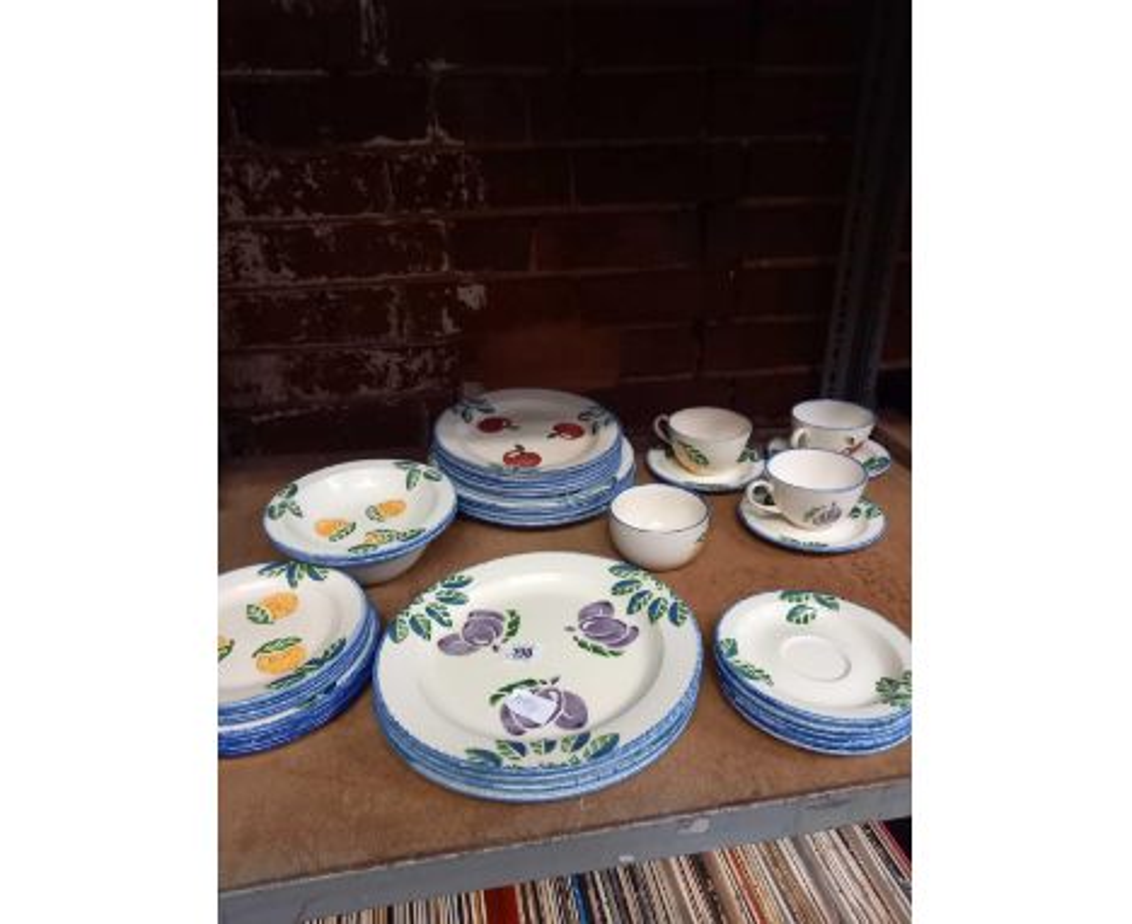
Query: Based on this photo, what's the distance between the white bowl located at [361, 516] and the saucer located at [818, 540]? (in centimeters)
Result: They're about 46.4 centimetres apart.
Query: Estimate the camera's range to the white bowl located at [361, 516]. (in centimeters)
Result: 113.2 centimetres.
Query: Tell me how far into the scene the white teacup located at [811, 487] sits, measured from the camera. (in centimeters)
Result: 114.0 centimetres from the camera.
